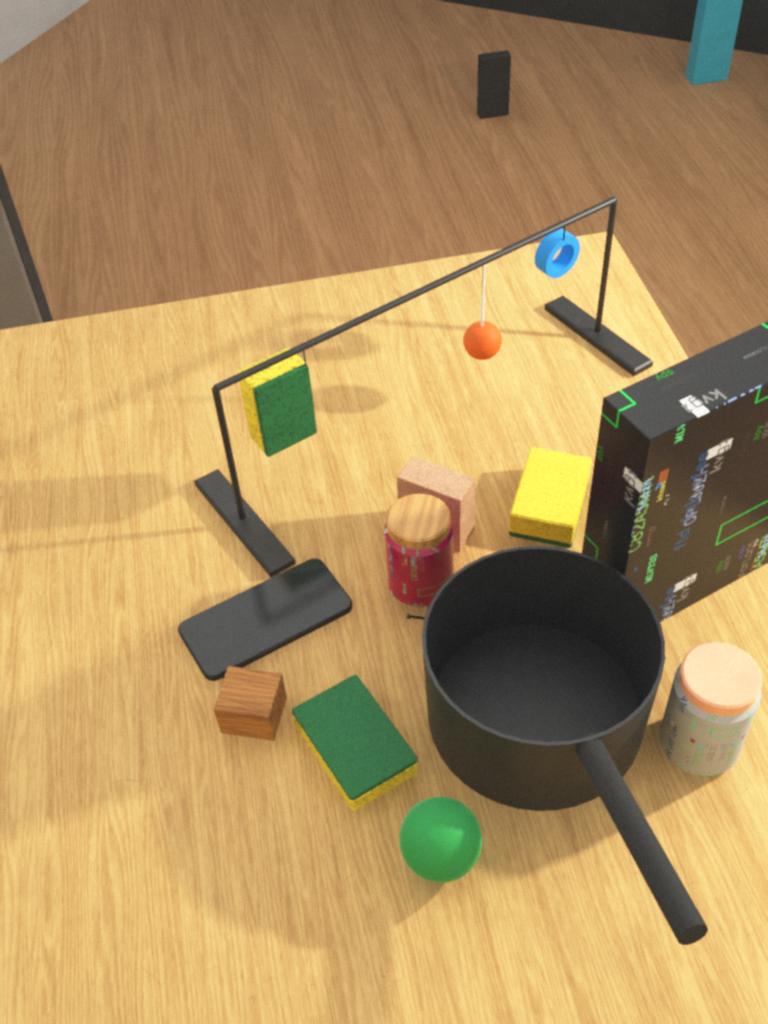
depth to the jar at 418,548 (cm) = 102
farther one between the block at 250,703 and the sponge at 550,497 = sponge
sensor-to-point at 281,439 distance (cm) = 112
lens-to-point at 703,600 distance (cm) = 108
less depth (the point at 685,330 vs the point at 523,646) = point at 523,646
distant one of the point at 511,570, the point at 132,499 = point at 132,499
